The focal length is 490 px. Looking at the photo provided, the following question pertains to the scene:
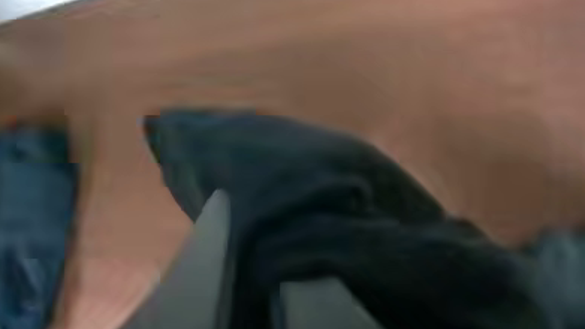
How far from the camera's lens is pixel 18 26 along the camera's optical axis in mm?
911

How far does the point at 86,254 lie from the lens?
0.666 meters

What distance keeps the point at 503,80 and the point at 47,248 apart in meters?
0.601

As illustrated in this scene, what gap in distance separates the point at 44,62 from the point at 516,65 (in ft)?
2.497

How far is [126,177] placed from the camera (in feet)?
2.166

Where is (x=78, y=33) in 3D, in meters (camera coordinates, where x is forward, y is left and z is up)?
(0.800, 0.370, 0.226)

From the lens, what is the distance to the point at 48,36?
84.8 cm

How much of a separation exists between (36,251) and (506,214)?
1.922ft

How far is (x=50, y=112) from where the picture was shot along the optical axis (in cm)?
79.0

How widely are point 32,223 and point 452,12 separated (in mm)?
607

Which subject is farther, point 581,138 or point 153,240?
point 153,240

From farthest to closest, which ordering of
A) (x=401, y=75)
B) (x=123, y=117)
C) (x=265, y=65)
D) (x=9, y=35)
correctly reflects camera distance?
(x=9, y=35) > (x=123, y=117) > (x=265, y=65) > (x=401, y=75)

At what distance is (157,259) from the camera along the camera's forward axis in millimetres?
599

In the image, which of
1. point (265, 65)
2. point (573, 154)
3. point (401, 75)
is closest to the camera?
point (573, 154)

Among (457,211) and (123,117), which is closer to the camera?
(457,211)

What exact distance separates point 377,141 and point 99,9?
0.557 meters

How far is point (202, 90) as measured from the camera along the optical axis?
24.66 inches

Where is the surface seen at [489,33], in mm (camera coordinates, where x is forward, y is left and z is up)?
(464, -183, 123)

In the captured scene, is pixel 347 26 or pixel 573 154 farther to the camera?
pixel 347 26

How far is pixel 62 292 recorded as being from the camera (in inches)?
26.46

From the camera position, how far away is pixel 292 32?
57.7 cm

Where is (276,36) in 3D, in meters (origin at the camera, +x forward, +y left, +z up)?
(0.587, 0.021, 0.156)

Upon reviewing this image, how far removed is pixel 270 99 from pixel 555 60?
0.289 metres
